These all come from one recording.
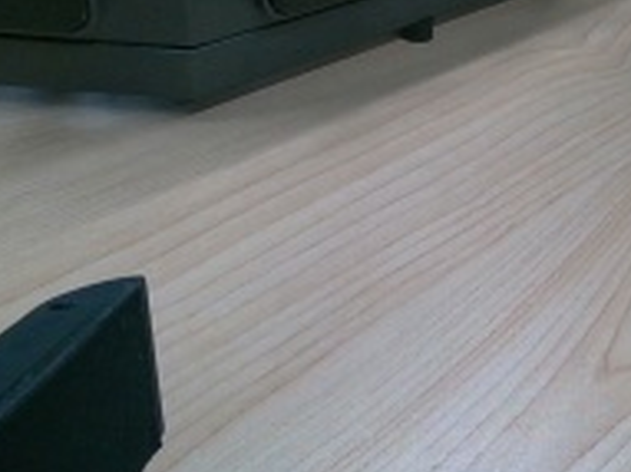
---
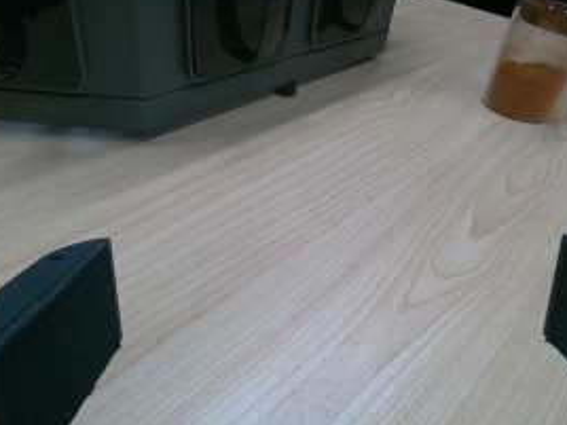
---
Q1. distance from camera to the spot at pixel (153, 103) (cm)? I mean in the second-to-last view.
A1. 30 centimetres

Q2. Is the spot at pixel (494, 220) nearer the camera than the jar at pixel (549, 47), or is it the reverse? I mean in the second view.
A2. The spot at pixel (494, 220)

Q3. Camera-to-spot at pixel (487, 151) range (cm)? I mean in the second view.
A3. 32 centimetres

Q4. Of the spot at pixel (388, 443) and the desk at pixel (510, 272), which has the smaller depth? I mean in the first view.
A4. The spot at pixel (388, 443)

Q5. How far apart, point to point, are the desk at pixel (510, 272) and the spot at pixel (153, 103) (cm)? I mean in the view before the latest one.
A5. 16 centimetres

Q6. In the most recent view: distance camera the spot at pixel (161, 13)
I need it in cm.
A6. 24 centimetres

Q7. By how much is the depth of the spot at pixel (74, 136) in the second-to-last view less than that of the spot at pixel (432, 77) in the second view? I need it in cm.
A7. 15 centimetres

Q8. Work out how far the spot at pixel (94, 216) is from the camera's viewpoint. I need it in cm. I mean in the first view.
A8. 24 centimetres

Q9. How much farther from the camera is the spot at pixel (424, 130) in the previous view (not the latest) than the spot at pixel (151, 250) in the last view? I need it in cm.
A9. 8 centimetres

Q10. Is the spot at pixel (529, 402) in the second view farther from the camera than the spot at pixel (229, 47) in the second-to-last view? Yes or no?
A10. No

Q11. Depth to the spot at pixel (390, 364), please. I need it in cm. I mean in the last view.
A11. 17 centimetres

